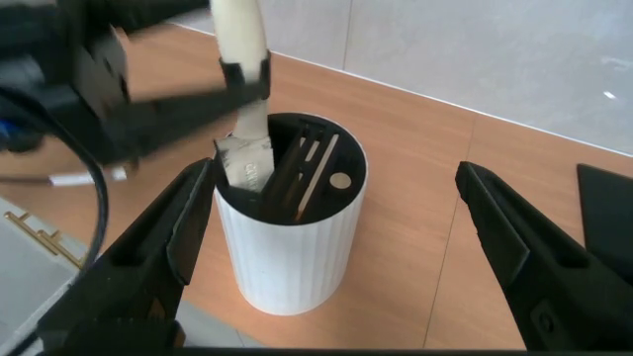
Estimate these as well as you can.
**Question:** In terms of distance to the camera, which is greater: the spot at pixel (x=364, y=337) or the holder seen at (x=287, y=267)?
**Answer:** the spot at pixel (x=364, y=337)

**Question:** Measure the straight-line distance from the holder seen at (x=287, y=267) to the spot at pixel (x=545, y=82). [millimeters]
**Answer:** about 586 mm

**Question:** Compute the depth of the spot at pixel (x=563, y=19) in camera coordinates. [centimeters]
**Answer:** about 51.1 cm

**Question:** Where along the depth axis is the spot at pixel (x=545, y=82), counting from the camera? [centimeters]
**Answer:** about 58.1 cm

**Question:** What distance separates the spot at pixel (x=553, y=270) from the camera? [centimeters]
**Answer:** about 8.0 cm

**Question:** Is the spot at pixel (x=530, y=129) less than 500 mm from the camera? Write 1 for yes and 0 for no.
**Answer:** 0

